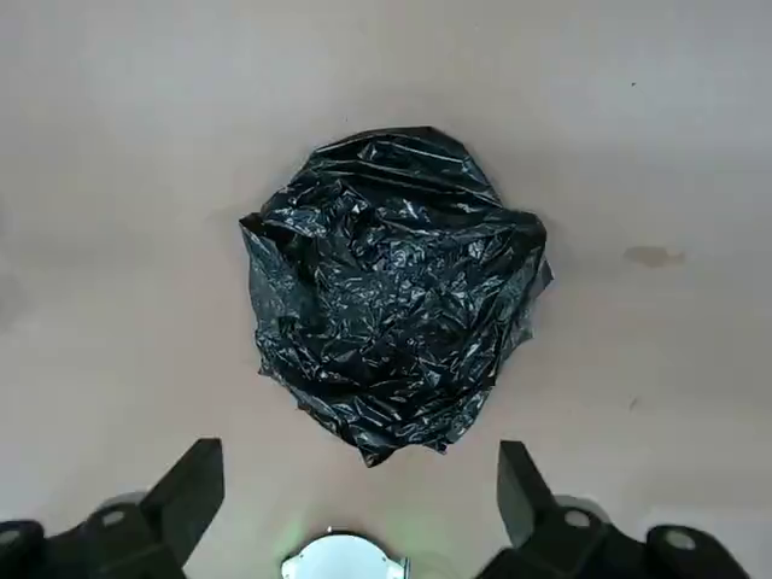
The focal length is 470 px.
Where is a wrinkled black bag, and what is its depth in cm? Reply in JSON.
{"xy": [395, 276], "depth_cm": 54.8}
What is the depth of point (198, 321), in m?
0.580
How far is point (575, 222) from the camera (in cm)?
53.2
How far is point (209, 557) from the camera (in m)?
0.731
